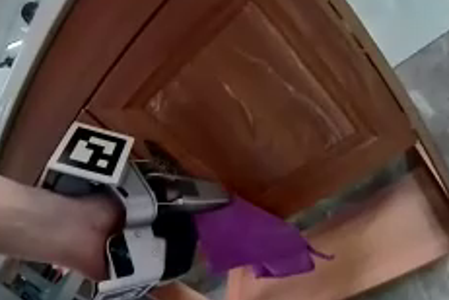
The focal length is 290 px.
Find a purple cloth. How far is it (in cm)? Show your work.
Pixel: (238, 234)
Edge pixels: (199, 233), (308, 243)
Size in pixels = √((308 − 199)² + (243 − 233)²) = 109 px
Physical size ≈ 13.2 cm
Distance = focal length × physical size / size in pixels = 290 × 13.2 / 109 = 35.1 cm
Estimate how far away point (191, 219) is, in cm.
30.8
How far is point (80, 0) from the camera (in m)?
0.249
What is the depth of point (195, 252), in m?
0.302
